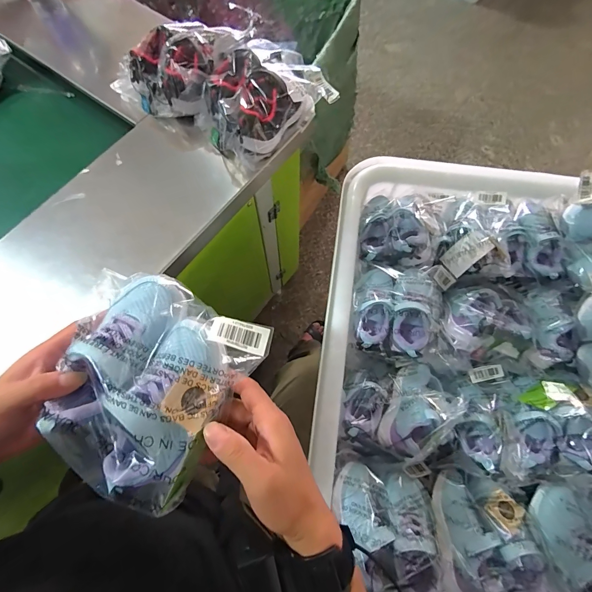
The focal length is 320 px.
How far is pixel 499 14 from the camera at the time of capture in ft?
5.814

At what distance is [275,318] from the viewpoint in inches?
45.58

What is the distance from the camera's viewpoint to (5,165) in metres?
0.575

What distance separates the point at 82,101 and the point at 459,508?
38.16 inches

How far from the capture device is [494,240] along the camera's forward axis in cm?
51.9

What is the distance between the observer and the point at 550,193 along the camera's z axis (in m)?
0.584

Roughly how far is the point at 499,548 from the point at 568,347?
1.053ft

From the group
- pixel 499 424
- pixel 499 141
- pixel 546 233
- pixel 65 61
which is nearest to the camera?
pixel 499 424

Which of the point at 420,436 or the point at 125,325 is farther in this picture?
the point at 420,436

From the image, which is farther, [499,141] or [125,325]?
[499,141]

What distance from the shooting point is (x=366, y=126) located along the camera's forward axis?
1489 millimetres

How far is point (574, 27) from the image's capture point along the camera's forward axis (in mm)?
1694

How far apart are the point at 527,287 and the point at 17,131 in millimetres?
1004

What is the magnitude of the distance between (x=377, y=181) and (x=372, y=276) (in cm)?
19.8

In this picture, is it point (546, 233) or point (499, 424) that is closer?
point (499, 424)

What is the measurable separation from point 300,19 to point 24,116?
78.5 centimetres

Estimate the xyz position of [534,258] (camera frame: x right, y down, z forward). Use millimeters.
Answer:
(421, -66, 557)

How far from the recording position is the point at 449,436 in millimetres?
497

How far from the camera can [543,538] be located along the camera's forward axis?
0.442 meters

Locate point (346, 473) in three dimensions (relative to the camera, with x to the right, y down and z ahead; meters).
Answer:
(0.075, 0.265, 0.472)

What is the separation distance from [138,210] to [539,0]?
2.550m

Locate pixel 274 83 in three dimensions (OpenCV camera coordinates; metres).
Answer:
(-0.034, -0.341, 0.507)

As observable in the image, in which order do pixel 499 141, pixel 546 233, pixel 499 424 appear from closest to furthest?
pixel 499 424 → pixel 546 233 → pixel 499 141
